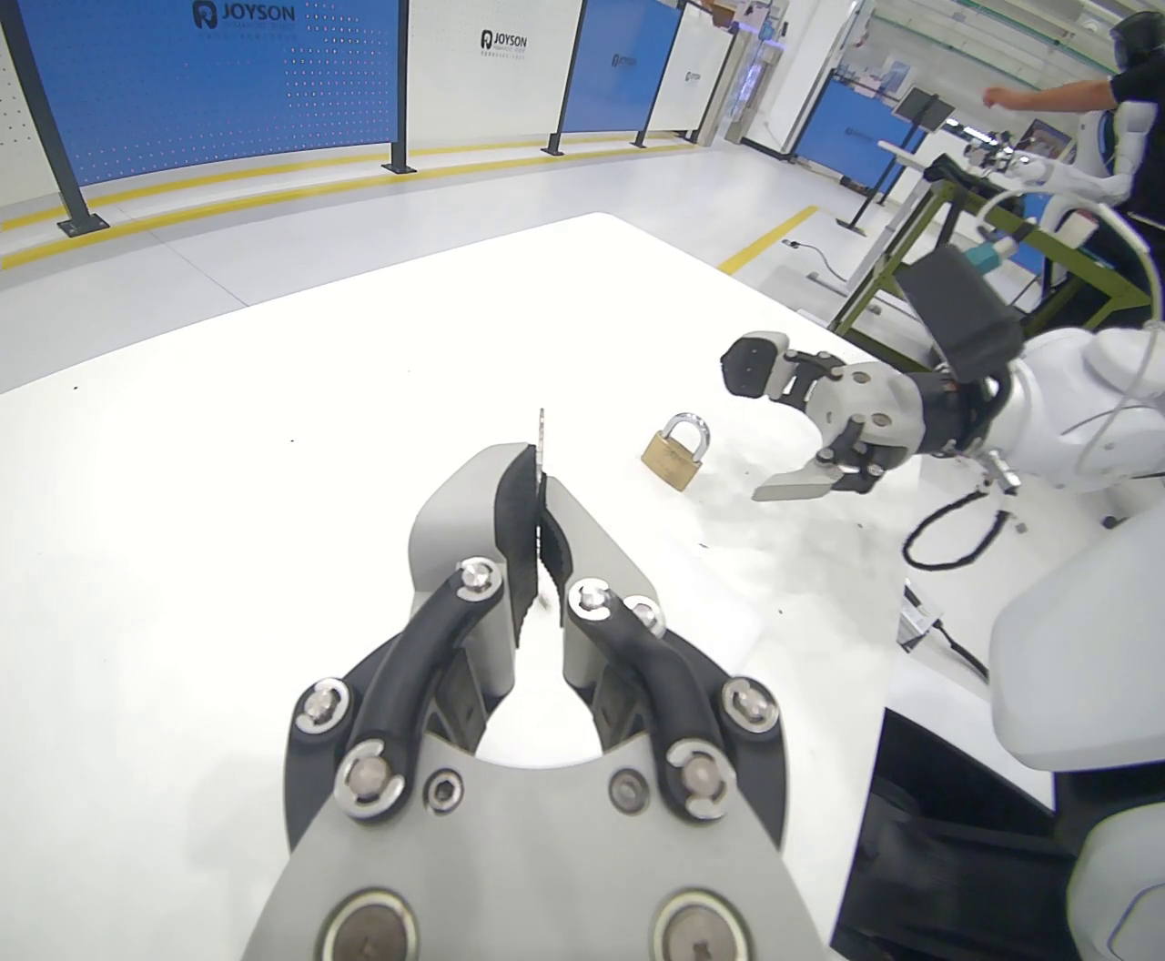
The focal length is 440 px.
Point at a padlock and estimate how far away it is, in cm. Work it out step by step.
Position in the image: (665, 455)
Edge pixels: (657, 432), (701, 462)
Span in the image = √((701 - 657)² + (462 - 432)²) = 53 px
Real span ≈ 4.2 cm
Depth = focal length · real span / span in the image = 440 · 4.2 / 53 = 34.9 cm
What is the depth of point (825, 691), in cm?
27.9
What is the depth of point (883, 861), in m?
0.492
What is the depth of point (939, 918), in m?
0.425
